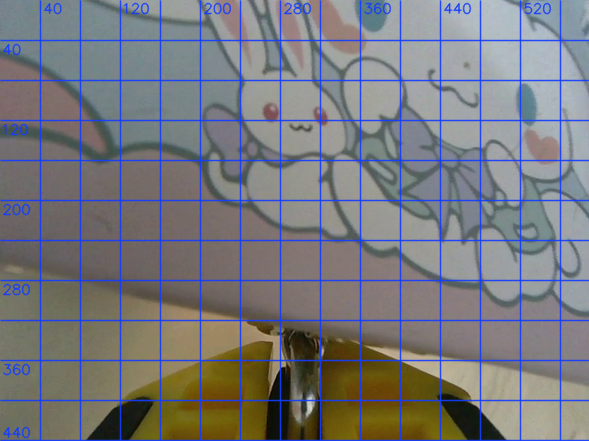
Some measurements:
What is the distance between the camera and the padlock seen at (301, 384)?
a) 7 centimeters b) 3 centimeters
a

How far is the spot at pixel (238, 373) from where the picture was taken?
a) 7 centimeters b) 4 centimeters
a

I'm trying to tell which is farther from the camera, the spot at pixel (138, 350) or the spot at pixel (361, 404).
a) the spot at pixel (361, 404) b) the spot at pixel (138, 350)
b

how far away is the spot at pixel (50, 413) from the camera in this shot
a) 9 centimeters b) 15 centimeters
a

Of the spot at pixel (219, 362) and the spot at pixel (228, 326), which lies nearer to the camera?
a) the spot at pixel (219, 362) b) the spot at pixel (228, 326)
a

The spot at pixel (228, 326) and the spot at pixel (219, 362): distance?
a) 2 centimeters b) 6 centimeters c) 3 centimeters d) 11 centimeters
c

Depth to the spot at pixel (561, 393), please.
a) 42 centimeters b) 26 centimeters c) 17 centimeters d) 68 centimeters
c

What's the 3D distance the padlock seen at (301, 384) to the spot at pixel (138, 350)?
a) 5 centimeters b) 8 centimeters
a

